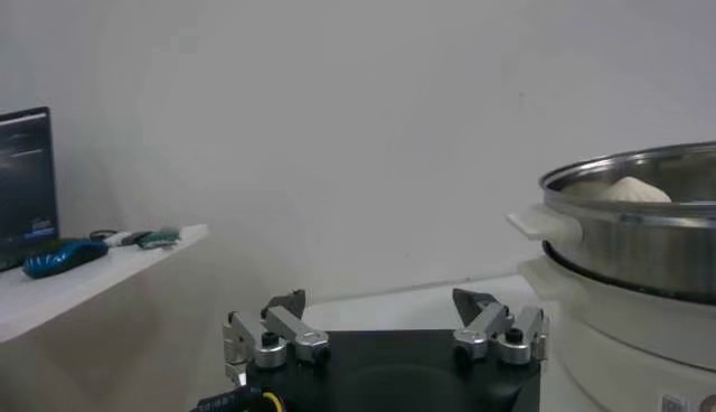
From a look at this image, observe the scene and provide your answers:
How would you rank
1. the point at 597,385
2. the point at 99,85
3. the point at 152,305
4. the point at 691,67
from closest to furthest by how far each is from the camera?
1. the point at 597,385
2. the point at 691,67
3. the point at 99,85
4. the point at 152,305

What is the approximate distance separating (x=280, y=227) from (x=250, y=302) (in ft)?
0.58

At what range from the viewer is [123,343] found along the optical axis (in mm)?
798

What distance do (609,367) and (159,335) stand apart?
814mm

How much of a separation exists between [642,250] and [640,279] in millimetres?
25

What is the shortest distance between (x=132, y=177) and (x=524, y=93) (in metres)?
0.74

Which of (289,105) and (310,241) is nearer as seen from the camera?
(289,105)

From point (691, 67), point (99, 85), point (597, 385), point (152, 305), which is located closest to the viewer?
point (597, 385)

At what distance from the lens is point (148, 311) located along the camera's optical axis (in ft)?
2.55

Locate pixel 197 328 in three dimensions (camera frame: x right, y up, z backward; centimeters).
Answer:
(-34.8, -25.2, -77.5)

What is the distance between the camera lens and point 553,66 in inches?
24.02

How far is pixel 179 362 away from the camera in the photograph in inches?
31.41

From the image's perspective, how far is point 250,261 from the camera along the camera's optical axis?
2.400 feet

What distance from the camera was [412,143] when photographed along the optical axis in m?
0.66

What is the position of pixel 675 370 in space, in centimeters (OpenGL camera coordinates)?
(23.8, -12.2, -27.7)

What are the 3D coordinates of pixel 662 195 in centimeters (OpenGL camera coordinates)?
(33.7, 1.6, -40.7)

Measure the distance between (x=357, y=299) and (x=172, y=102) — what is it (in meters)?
0.50

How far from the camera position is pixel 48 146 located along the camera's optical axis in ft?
2.17

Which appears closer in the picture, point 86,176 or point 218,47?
point 218,47

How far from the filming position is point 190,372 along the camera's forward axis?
0.80 m

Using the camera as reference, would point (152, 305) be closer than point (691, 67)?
No

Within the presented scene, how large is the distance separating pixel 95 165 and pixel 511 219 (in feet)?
2.49

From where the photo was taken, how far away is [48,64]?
2.211 feet
